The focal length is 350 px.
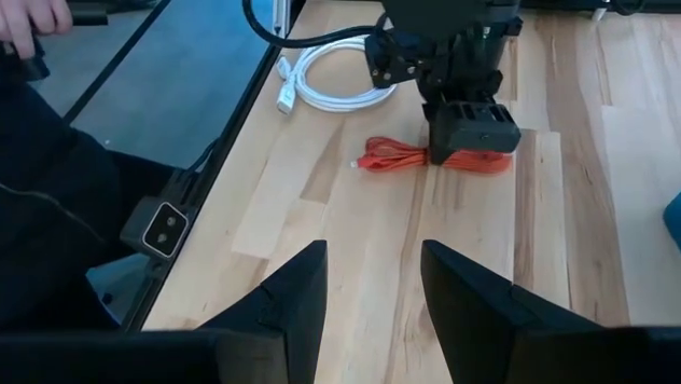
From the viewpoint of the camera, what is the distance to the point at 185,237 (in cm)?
35.7

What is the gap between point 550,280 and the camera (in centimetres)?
29.3

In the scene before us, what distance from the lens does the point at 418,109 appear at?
0.407 m

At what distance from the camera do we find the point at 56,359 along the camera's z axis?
3.6cm

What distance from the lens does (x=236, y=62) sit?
1.763 meters

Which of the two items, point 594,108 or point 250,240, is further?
point 594,108

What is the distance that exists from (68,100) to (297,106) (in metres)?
1.939

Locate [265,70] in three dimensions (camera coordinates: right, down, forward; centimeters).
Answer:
(-10.1, -16.4, 47.5)

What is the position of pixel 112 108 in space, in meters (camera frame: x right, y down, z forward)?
(-1.112, -0.407, 1.714)

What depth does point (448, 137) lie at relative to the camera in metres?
0.250

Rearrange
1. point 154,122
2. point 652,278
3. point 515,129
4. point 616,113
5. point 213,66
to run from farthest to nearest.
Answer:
point 213,66
point 154,122
point 616,113
point 652,278
point 515,129

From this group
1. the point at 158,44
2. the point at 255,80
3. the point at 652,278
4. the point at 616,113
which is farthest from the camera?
the point at 158,44

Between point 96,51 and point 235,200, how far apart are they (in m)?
2.203

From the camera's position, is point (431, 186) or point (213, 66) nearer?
point (431, 186)

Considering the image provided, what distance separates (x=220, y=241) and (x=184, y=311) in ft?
0.233

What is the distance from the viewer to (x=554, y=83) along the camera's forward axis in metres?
0.402

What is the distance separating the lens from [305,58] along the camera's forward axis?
455 millimetres

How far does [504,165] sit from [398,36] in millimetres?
166

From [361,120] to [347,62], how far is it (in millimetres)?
105

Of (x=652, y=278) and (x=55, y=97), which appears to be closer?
(x=652, y=278)

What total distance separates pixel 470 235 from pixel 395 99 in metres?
0.187

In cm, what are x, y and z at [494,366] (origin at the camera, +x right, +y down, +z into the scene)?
(2.9, 3.2, 6.4)

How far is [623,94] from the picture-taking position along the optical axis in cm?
38.1
